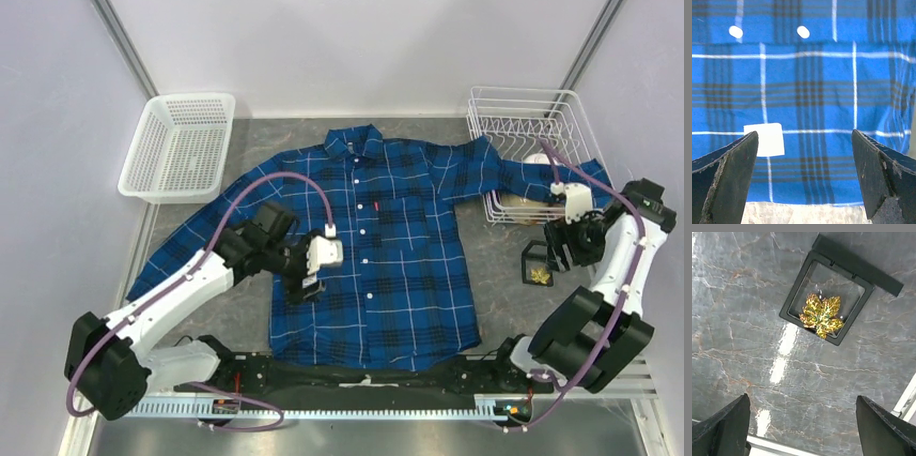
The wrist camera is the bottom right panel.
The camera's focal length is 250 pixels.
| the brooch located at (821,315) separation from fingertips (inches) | 4.9 |
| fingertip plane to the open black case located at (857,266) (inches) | 5.7 |
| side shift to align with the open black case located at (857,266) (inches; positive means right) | 2.0 |
